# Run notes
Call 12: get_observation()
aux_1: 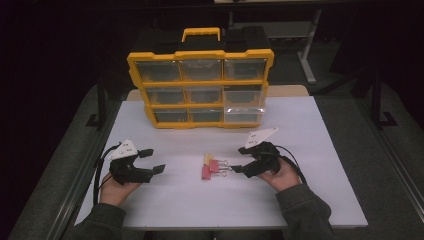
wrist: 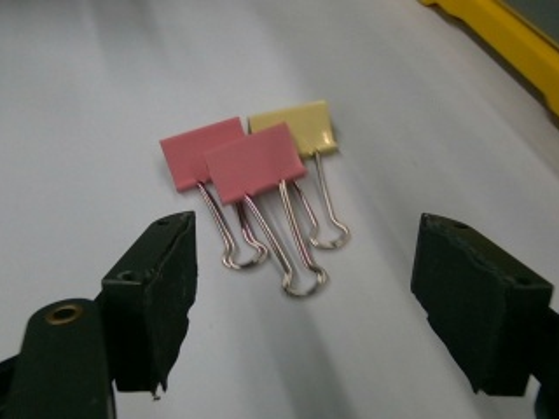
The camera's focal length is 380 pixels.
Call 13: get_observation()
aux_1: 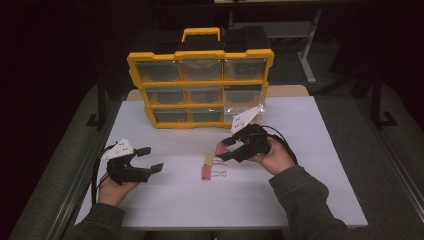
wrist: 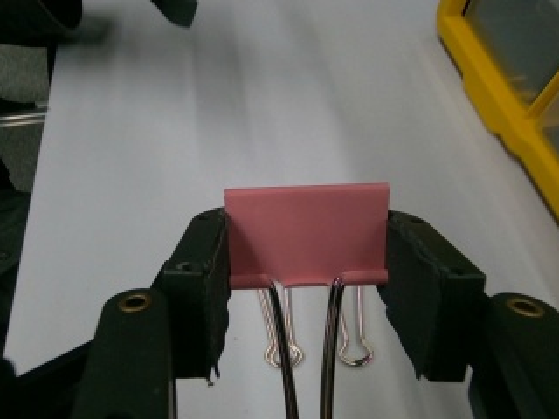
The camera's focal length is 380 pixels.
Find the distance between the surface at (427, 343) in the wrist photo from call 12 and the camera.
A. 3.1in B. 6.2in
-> B. 6.2in
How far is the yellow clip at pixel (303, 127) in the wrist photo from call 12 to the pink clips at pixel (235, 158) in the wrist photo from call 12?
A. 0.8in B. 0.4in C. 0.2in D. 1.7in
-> D. 1.7in
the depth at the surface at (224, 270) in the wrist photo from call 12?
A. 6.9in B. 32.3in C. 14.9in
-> A. 6.9in
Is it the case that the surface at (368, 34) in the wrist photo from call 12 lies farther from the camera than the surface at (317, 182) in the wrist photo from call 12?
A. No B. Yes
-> B. Yes
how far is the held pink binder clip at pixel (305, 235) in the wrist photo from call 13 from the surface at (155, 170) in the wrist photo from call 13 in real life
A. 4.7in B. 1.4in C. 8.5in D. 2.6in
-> C. 8.5in
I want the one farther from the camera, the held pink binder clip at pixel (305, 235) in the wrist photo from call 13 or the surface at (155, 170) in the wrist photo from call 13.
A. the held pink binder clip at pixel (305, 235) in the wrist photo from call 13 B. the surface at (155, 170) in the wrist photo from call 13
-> B. the surface at (155, 170) in the wrist photo from call 13
